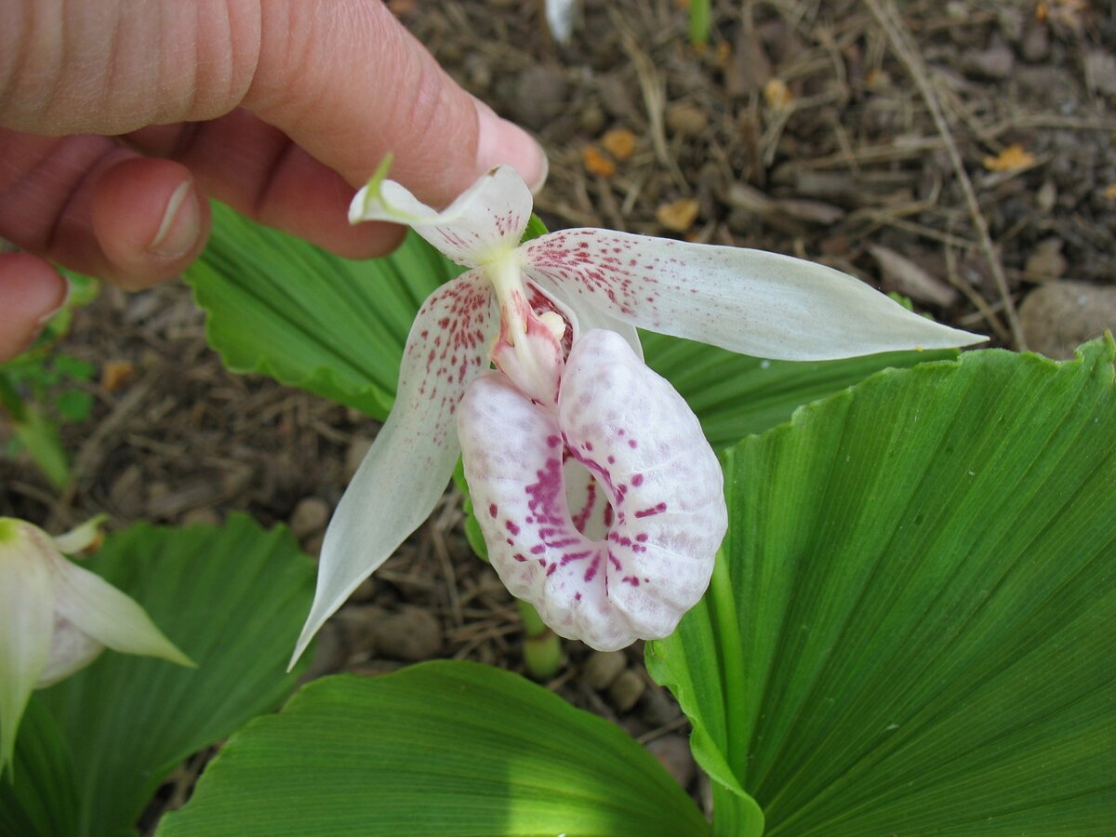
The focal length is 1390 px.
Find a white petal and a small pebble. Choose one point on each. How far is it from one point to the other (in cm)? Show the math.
White petal: pixel (730, 297), depth ≈ 15.5 cm
Small pebble: pixel (408, 635), depth ≈ 23.3 cm
Offset across the image ≈ 6.7 cm
Depth offset = 23.3 - 15.5 = 7.8 cm
Total distance = sqrt(offset across the image^2 + depth offset^2) = sqrt(6.7^2 + 7.8^2) = 10.3 cm
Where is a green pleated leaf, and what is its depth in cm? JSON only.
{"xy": [381, 303], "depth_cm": 21.4}
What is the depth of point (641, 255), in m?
0.155
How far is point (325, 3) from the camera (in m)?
0.163
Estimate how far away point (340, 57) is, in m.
0.166
